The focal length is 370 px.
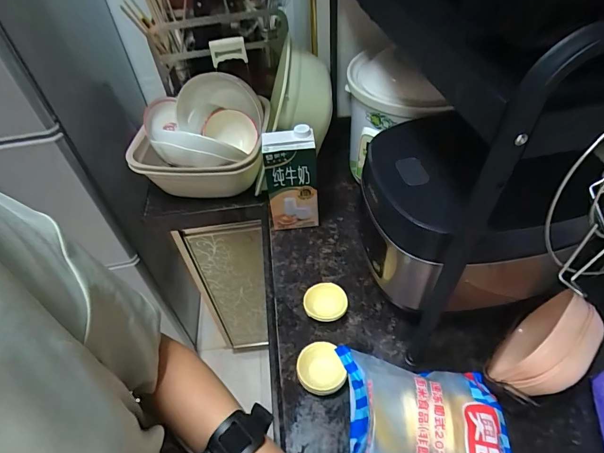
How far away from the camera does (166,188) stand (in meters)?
0.771

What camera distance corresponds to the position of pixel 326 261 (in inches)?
26.22

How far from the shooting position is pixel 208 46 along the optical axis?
0.823 metres

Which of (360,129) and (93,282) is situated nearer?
(93,282)

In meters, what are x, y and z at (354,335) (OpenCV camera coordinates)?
(0.082, 0.171, 0.574)

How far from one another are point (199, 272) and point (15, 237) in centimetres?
74.1

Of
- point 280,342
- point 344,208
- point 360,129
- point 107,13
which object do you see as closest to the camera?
point 280,342

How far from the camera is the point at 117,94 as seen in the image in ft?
3.681

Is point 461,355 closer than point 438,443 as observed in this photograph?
No

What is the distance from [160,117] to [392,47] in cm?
54.1

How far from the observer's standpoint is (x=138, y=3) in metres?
0.853

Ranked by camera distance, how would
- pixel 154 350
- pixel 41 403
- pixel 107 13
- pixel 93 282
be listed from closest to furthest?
pixel 41 403
pixel 93 282
pixel 154 350
pixel 107 13

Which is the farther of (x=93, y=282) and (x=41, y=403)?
(x=93, y=282)

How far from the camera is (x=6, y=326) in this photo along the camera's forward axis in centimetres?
17.5

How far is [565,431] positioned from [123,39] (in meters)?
1.250

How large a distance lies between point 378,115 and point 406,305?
310mm

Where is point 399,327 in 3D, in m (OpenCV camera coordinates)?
(0.153, 0.159, 0.578)

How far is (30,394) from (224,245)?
721 mm

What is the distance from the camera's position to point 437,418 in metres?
0.428

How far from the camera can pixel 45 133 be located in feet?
2.136

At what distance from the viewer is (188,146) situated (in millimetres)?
675

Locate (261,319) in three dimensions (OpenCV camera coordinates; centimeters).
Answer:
(-12.7, 29.1, 114.7)

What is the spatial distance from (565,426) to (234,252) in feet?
2.289
